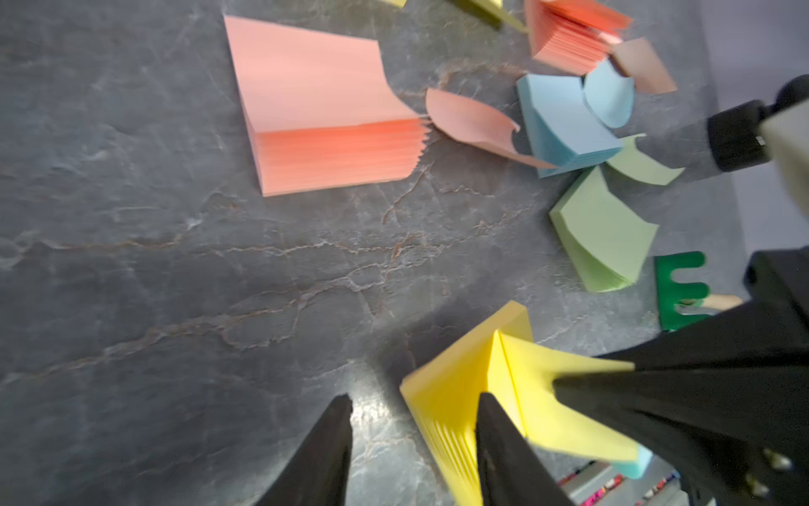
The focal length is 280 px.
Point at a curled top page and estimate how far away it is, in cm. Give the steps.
Pixel: (464, 118)
Endpoints: (484, 149), (497, 110)
Span in the image = √((497 − 484)² + (149 − 110)²) = 41 px
Real span ≈ 2.9 cm
Distance from the camera = focal length × real span ÷ span in the image = 280 × 2.9 ÷ 41 = 19.8 cm
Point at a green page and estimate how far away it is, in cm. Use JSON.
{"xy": [605, 236], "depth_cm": 23.2}
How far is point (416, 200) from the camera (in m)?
0.17
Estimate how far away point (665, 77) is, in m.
0.29
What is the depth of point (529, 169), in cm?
22.6
